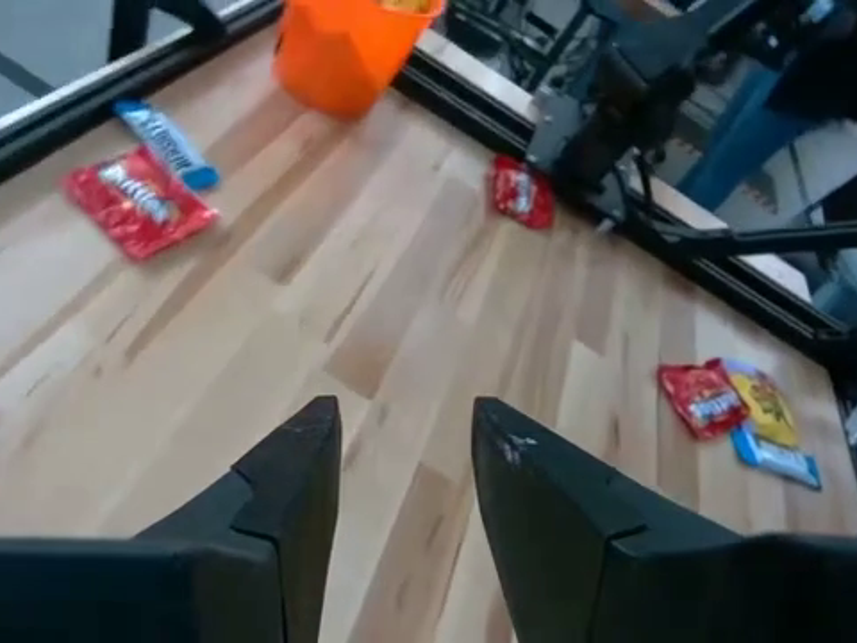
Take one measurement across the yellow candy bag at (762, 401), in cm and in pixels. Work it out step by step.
Real size ≈ 8.2 cm
Edge pixels: (744, 363), (784, 445)
Size in the image = √((784 − 744)² + (445 − 363)²) = 91 px
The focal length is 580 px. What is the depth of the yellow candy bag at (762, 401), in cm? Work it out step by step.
Distance from the camera = focal length × real size ÷ size in the image = 580 × 8.2 ÷ 91 = 52.3 cm
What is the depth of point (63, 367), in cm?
31.4
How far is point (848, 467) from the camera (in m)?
0.552
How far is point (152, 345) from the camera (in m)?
0.343
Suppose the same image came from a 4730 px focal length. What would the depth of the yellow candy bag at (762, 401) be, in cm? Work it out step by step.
Distance from the camera = focal length × real size ÷ size in the image = 4730 × 8.2 ÷ 91 = 426.2 cm
